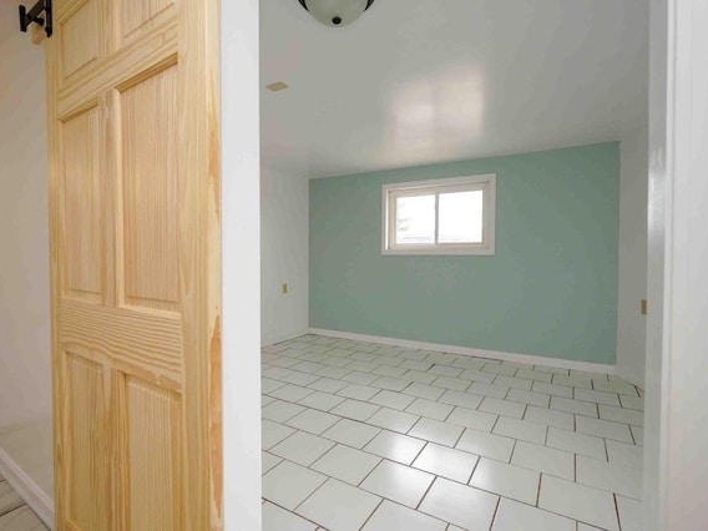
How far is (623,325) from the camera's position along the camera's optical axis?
3.37 m

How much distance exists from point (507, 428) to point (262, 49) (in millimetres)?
2981

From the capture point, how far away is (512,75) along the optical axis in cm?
218

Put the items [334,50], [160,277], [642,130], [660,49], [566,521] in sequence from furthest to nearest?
[642,130] > [334,50] > [566,521] > [160,277] > [660,49]

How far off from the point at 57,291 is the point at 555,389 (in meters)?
3.70

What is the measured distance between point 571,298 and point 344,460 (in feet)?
9.98

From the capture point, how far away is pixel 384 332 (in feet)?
15.4

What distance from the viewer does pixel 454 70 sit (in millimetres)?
2112

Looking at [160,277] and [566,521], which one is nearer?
[160,277]

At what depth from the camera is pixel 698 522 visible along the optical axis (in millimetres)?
506

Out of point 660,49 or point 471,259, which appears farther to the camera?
point 471,259

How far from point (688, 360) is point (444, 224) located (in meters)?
4.02

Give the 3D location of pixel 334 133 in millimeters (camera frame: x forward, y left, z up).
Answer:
(3268, 200, 1316)

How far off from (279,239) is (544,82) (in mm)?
3597

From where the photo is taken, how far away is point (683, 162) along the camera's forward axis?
0.50m

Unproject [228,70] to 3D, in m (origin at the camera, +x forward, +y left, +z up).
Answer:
(0.73, 0.29, 0.44)

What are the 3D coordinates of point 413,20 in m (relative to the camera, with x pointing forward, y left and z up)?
(1.64, -0.29, 1.23)

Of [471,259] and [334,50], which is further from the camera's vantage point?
[471,259]

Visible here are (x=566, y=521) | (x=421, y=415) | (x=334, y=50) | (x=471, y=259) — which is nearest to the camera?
(x=566, y=521)

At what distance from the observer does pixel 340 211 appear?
5.00 m

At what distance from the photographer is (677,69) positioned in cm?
51

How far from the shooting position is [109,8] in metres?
0.90

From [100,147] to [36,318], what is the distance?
104 cm
